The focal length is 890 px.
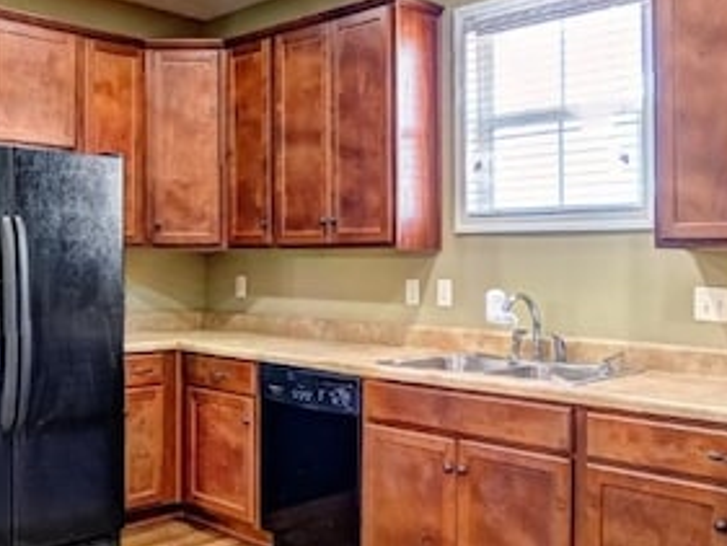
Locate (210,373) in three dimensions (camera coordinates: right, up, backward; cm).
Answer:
(-71, -47, -412)

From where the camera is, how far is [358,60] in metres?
3.88

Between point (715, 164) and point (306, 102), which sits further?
point (306, 102)

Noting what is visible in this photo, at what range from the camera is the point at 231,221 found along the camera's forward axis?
14.8 ft

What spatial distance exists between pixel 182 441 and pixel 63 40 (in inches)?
78.9

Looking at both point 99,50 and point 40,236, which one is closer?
point 40,236

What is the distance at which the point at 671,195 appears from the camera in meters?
2.85

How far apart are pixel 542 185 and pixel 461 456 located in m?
1.18

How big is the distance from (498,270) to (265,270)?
1.53 m

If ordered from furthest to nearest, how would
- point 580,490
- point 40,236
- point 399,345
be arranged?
point 399,345 > point 40,236 > point 580,490

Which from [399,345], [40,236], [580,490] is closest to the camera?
[580,490]

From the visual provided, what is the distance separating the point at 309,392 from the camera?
3.63m

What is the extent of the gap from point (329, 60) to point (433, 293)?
44.9 inches

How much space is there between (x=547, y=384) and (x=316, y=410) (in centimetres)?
109

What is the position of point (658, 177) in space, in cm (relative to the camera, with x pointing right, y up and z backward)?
(93, 30, -288)

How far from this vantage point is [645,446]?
260 centimetres

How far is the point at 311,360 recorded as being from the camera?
362 centimetres

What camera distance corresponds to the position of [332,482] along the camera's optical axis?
139 inches

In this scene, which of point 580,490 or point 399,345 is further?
point 399,345

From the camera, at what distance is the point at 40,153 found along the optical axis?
11.5 feet

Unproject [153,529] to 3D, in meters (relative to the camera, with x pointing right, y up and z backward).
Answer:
(-0.99, -1.21, -4.17)

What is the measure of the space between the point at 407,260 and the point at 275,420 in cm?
94

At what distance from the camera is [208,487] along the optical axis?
4.15 m
